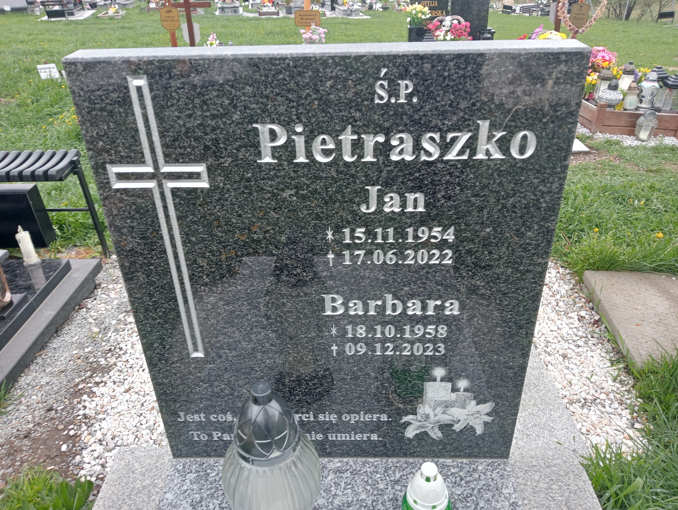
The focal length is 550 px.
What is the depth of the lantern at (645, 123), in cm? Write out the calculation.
Opposite edges: (655, 106), (638, 139)
Real size across the view ≈ 24.5 cm
Size in pixels = √((655 − 638)² + (139 − 106)²) = 37 px
Depth = focal length × real size / size in pixels = 550 × 24.5 / 37 = 364.2 cm
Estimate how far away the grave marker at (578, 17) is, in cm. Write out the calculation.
Opposite edges: (578, 3), (578, 28)
Real size across the view ≈ 27.3 cm
Size in pixels = 28 − 3 = 25 px
Depth = focal length × real size / size in pixels = 550 × 27.3 / 25 = 600.6 cm
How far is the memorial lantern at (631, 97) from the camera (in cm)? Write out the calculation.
Opposite edges: (635, 80), (626, 110)
Real size across the view ≈ 20.9 cm
Size in pixels = √((635 − 626)² + (110 − 80)²) = 31 px
Depth = focal length × real size / size in pixels = 550 × 20.9 / 31 = 370.8 cm
